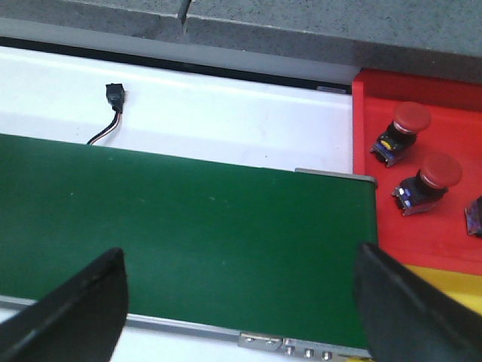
Could the fingertips reach the smooth green belt at pixel column 189, row 234 by traveling at most 8 cm in a straight line? Return JSON. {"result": false}
Quick one: in the image, is the glossy red tray at pixel column 407, row 240 right of the smooth green belt at pixel column 189, row 234 or left of it? Return JSON. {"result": "right"}
